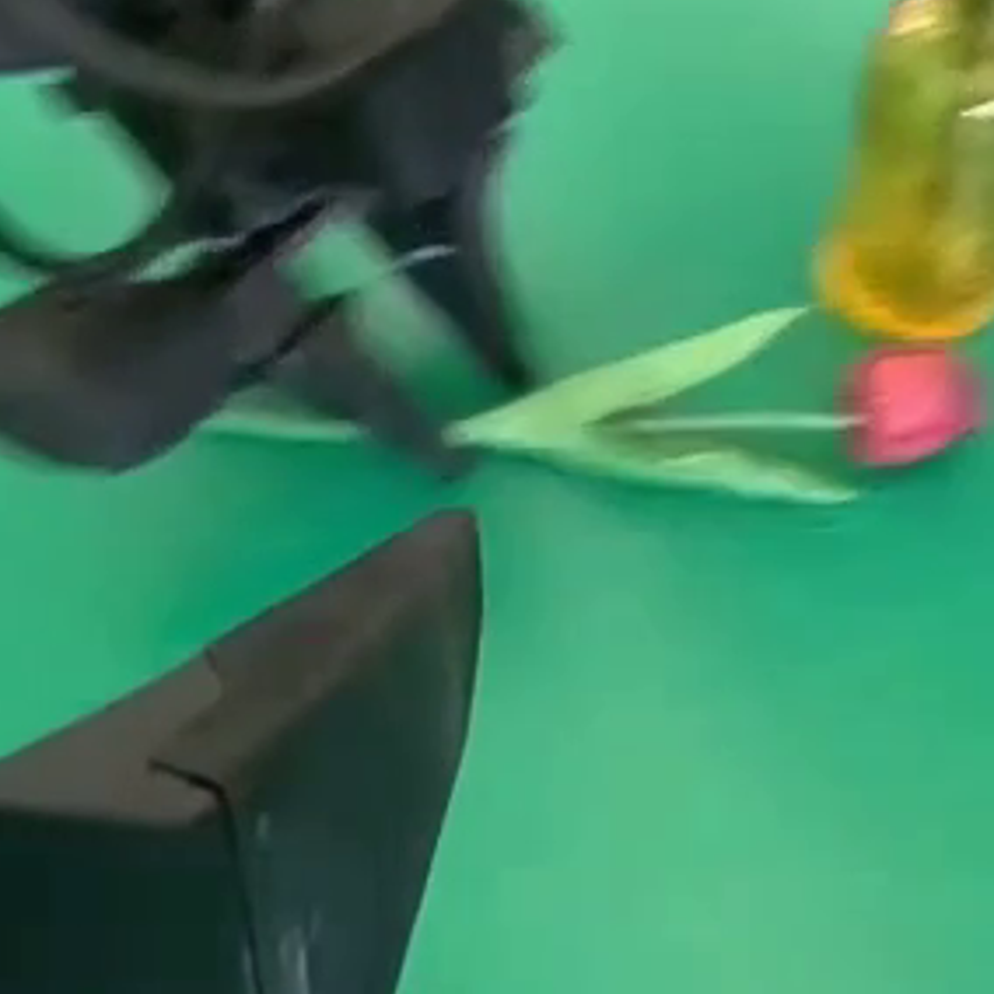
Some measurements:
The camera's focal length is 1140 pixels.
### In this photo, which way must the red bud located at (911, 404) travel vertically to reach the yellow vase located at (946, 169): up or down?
Up

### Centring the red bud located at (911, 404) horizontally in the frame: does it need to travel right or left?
Left

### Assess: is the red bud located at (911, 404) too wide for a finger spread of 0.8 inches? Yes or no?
Yes

